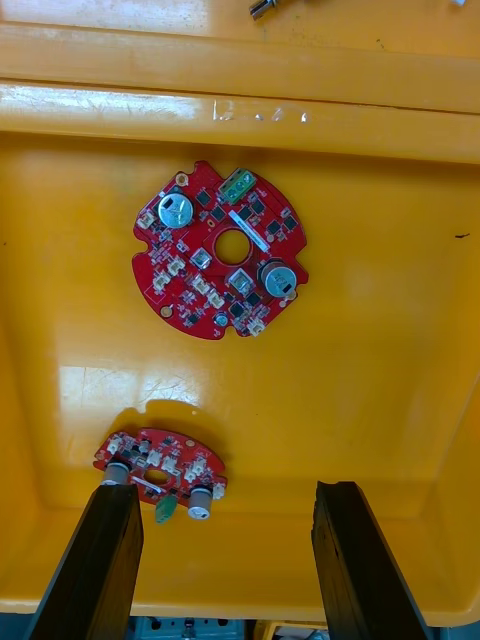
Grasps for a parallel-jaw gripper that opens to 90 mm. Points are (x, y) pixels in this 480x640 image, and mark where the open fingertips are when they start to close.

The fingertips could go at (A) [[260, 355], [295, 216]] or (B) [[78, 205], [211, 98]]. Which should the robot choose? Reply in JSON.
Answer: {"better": "A", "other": "misses"}

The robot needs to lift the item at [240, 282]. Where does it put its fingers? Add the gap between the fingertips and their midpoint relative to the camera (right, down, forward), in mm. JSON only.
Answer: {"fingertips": [[180, 341], [309, 268]], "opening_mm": 86, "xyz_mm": [7, -2, 225]}

